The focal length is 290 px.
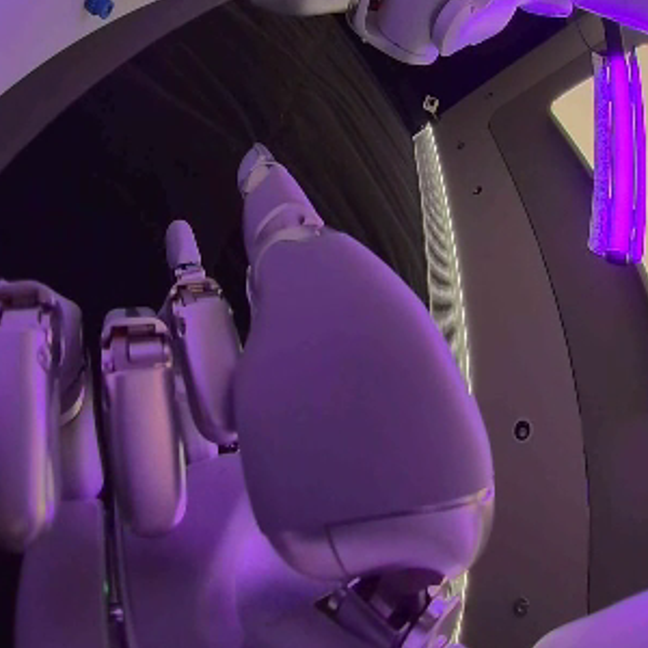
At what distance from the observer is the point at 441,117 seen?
2.386 meters

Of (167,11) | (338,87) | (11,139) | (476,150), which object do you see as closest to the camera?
(11,139)

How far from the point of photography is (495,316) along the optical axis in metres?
1.458

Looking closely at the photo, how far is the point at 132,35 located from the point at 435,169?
2.363 metres

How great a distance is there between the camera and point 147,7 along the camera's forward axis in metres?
0.236

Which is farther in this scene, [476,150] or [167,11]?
[476,150]

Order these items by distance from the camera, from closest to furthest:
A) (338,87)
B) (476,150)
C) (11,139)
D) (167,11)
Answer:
(11,139), (167,11), (338,87), (476,150)

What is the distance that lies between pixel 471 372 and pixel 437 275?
57.7cm

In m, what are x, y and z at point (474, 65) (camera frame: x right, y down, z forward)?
(1.481, -1.796, 2.108)

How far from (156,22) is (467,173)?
2197mm

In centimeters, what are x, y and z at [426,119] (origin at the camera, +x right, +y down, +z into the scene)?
(102.1, -147.2, 240.4)

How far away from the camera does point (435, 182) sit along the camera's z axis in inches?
83.99

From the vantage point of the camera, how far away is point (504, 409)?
4.129 feet

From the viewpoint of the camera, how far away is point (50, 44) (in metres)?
0.120

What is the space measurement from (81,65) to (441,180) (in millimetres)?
2340

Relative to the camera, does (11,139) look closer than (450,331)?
Yes

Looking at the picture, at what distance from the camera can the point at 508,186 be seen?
1.688 metres

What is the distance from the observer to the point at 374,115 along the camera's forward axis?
6.289 ft

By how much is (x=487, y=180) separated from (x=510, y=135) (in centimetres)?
41.7

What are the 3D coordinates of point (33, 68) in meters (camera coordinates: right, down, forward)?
(-0.232, -0.167, 0.118)

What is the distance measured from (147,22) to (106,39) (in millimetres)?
92

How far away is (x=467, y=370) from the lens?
142.9cm
